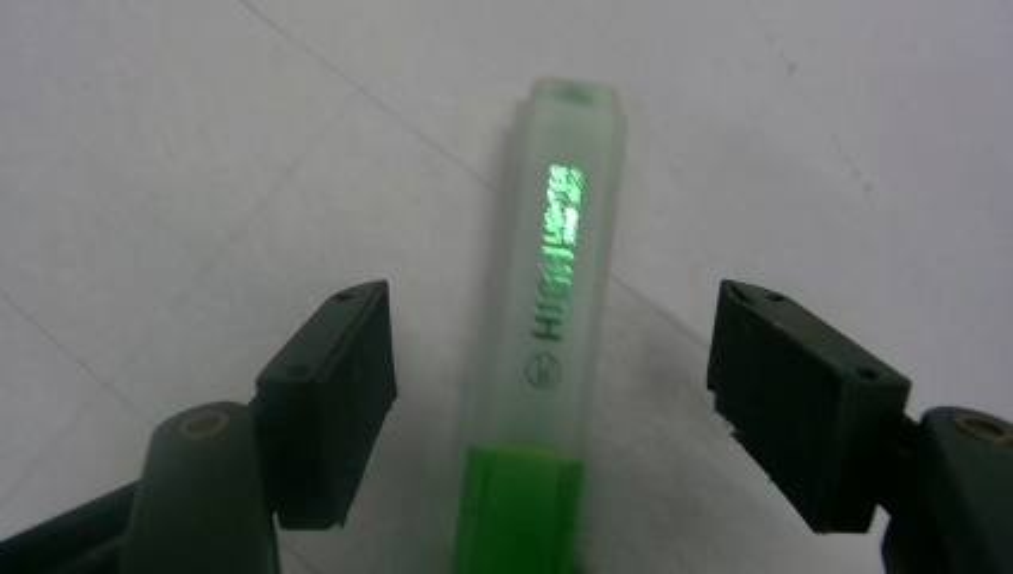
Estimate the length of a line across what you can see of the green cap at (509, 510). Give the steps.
True span ~ 2.3 cm
Endpoints: (462, 505), (574, 517)
Apparent span = sqrt((574 - 462)**2 + (517 - 505)**2) = 113 px
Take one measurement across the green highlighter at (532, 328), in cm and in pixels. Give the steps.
True span ~ 2.3 cm
Endpoints: (492, 324), (599, 337)
Apparent span = sqrt((599 - 492)**2 + (337 - 324)**2) = 108 px
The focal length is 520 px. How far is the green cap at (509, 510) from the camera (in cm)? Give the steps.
Distance = focal length * true span / apparent span = 520 * 2.3 / 113 = 10.6 cm
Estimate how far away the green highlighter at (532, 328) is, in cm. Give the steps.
Distance = focal length * true span / apparent span = 520 * 2.3 / 108 = 11.1 cm
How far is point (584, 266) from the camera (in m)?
0.112
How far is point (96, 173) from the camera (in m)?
0.128
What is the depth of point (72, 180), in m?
0.128
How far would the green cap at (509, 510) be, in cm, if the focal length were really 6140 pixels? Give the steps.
Distance = focal length * true span / apparent span = 6140 * 2.3 / 113 = 125.0 cm
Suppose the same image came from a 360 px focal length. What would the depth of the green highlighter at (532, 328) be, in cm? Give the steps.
Distance = focal length * true span / apparent span = 360 * 2.3 / 108 = 7.7 cm
